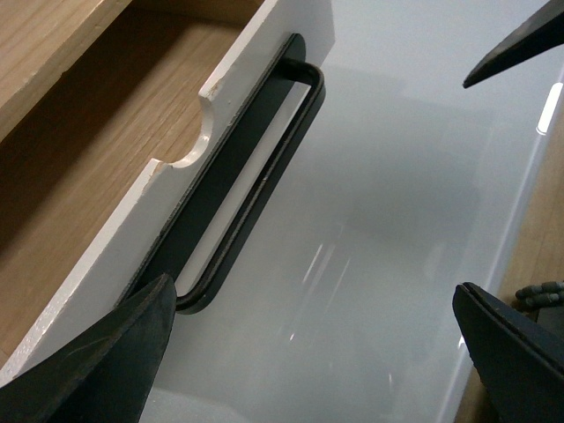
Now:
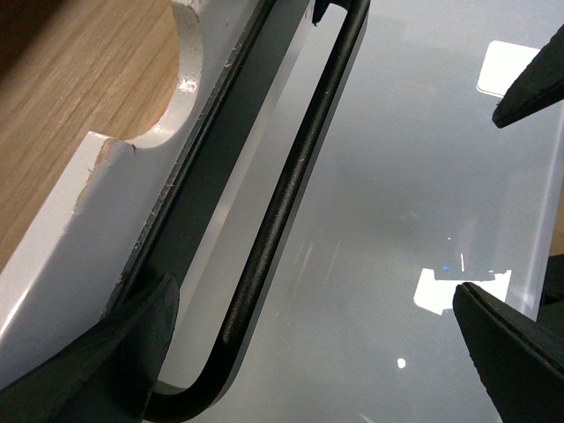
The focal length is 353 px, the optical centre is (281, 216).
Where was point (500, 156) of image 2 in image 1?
[472, 192]
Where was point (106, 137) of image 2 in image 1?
[159, 161]
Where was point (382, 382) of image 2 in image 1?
[352, 365]
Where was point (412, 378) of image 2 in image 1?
[378, 364]
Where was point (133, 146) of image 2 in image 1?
[171, 166]
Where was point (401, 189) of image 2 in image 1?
[386, 215]
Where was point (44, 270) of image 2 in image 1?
[125, 219]
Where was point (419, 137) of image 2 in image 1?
[407, 173]
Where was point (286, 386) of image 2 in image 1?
[278, 361]
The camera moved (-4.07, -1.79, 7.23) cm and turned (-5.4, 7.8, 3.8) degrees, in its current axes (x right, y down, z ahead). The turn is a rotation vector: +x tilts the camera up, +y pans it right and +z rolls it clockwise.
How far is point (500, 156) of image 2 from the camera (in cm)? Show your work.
In image 1: (472, 192)
Lens distortion: small
With the camera's turn undone = (472, 192) rotated by (5.4, -7.8, -3.8) degrees = (413, 150)
Disparity in x = 413 − 500 = -87 px
Pixels from centre = 413 − 281 = 132 px
Depth = (focal length × move right − pixels from centre × move ahead) ÷ disparity = (353 × (-4.07) − 132 × 7.23) ÷ (-87) = (-1436.71 − 954.36) ÷ (-87) = -2391.07 ÷ (-87) = 27.5 cm
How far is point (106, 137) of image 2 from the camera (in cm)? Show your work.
In image 1: (159, 161)
Lens distortion: small
With the camera's turn undone = (159, 161) rotated by (5.4, -7.8, -3.8) degrees = (94, 132)
Disparity in x = 94 − 106 = -12 px
Pixels from centre = 94 − 281 = -187 px
Depth = (focal length × move right − pixels from centre × move ahead) ÷ disparity = (353 × (-4.07) − (-187) × 7.23) ÷ (-12) = (-1436.71 − (-1352.01)) ÷ (-12) = -84.7 ÷ (-12) = 7.1 cm
